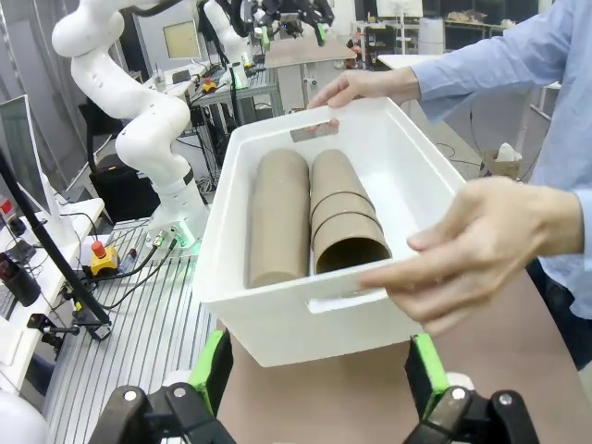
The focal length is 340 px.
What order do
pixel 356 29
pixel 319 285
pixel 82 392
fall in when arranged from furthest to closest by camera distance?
pixel 356 29 → pixel 82 392 → pixel 319 285

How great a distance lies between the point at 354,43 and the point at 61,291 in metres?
5.65

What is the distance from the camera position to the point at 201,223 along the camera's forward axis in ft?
3.03

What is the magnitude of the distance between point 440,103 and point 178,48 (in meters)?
3.00

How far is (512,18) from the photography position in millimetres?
4304

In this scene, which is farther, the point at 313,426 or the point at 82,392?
the point at 82,392

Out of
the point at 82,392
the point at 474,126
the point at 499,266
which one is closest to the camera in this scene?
the point at 499,266

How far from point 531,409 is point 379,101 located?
0.53 meters

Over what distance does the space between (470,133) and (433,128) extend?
1.235ft

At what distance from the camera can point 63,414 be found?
0.56 metres

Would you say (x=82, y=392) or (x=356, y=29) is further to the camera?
(x=356, y=29)

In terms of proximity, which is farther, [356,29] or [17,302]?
[356,29]

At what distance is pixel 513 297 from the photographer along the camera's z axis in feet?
1.62

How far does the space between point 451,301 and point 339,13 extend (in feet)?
19.83

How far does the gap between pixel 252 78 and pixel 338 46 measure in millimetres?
679

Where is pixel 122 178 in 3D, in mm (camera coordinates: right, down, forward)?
(-1182, -391, 2054)

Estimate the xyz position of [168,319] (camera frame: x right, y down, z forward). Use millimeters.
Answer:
(-304, 204, 750)

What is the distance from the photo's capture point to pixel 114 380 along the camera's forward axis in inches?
24.85

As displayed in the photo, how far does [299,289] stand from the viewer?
0.24m

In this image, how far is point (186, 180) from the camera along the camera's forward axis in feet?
2.77

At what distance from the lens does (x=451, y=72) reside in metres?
0.45

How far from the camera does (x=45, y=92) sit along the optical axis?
278.8 cm

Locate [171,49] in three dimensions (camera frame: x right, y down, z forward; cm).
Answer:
(-119.0, -181.5, 271.8)
